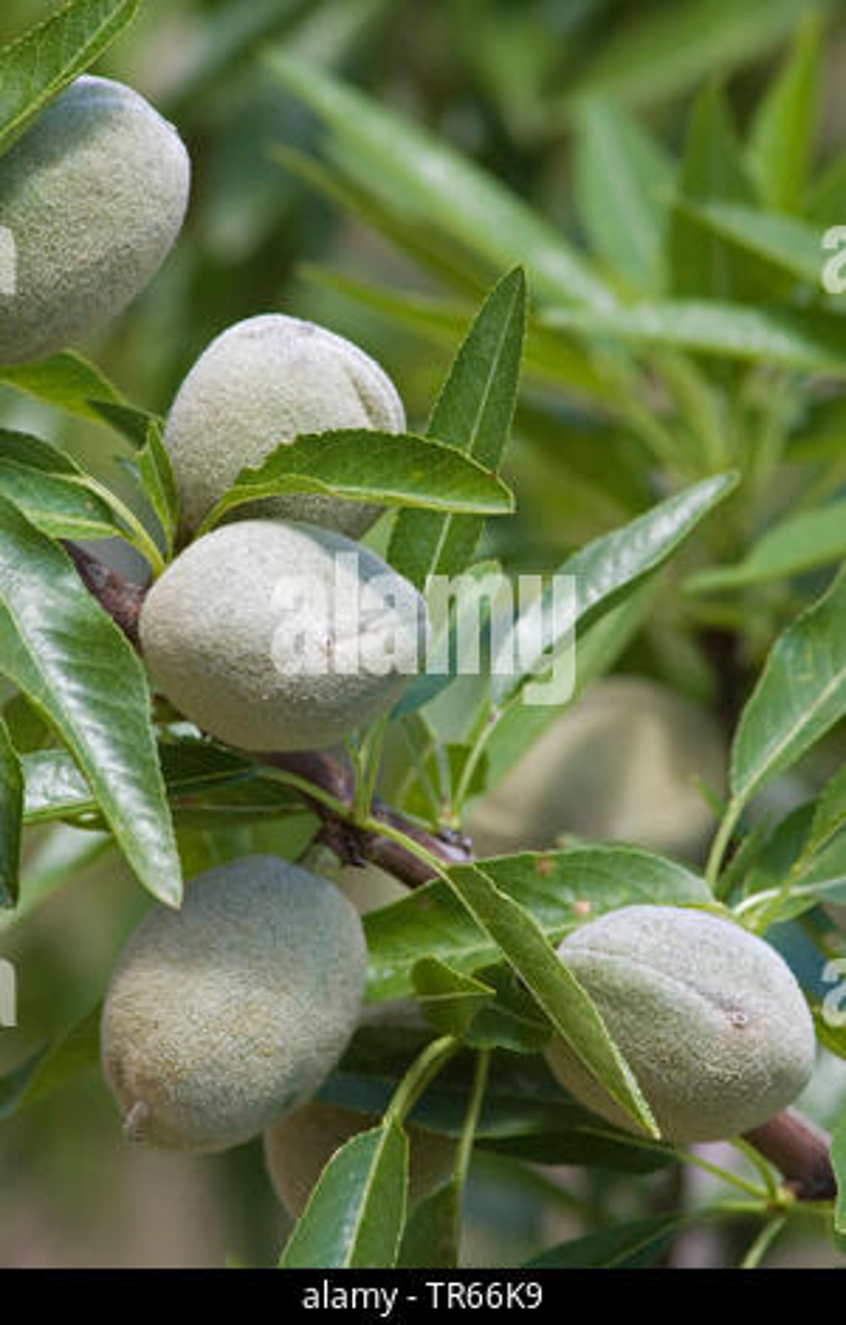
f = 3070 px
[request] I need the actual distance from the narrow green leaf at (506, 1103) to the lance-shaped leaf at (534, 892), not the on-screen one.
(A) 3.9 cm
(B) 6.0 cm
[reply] A
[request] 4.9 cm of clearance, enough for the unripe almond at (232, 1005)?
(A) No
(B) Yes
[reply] B
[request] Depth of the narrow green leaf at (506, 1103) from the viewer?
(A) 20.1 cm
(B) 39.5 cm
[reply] B
